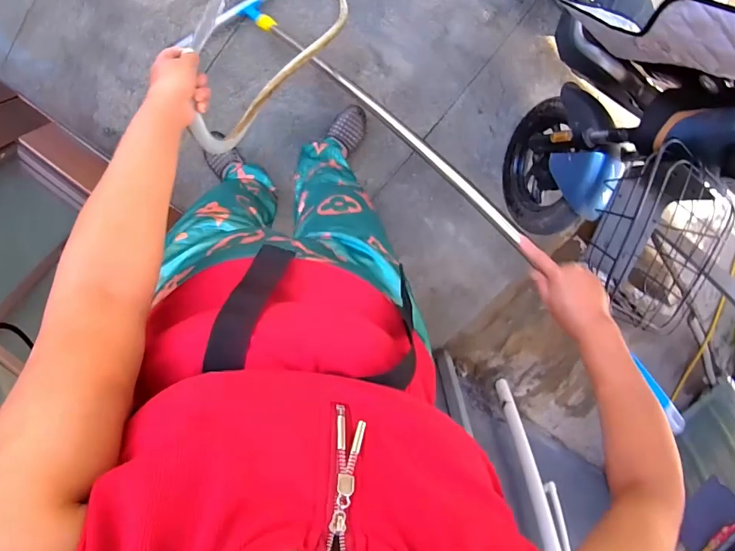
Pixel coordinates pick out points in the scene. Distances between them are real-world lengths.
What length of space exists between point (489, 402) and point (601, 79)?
1241mm

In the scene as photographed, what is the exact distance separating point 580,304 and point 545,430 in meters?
1.746

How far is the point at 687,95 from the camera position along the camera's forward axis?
68.7 cm

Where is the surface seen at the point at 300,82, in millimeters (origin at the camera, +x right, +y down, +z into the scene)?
(-162, -497, 1123)

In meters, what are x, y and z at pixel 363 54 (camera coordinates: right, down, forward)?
(0.006, -0.582, 1.143)

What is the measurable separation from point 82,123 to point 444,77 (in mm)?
1069

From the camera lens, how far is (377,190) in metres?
1.347

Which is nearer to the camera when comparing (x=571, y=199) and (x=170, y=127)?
(x=170, y=127)

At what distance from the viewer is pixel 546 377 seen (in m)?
1.909

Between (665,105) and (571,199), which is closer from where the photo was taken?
(665,105)

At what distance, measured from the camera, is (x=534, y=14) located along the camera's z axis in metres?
1.152

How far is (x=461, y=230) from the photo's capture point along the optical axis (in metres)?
1.501

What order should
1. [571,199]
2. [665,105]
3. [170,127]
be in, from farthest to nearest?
[571,199] > [665,105] > [170,127]

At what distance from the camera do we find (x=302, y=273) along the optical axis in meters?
0.427

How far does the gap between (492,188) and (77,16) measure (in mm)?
1351

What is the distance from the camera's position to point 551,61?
1233 millimetres

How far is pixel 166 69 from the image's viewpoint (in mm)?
434

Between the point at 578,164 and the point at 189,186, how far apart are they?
1024mm

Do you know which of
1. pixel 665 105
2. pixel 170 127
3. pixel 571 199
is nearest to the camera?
pixel 170 127

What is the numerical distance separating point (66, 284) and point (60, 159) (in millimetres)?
1042

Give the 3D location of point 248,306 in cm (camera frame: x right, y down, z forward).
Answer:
(-9.2, 2.5, 35.6)

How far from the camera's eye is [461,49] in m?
1.181
